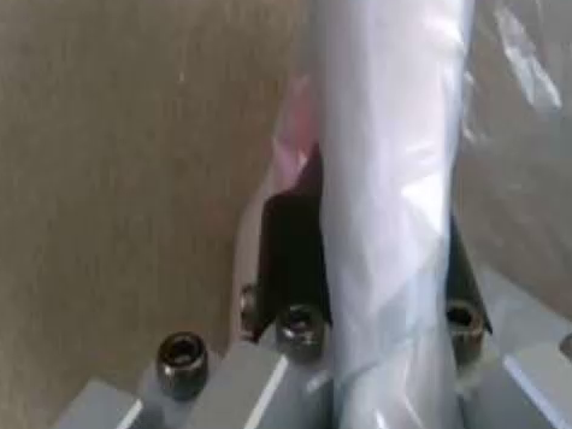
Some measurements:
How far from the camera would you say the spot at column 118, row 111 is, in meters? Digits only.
0.322
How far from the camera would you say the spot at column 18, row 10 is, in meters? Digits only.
0.314
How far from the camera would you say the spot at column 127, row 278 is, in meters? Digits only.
0.312
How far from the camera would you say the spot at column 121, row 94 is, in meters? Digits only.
0.324
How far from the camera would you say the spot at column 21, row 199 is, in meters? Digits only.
0.301
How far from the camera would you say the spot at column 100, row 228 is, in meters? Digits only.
0.311
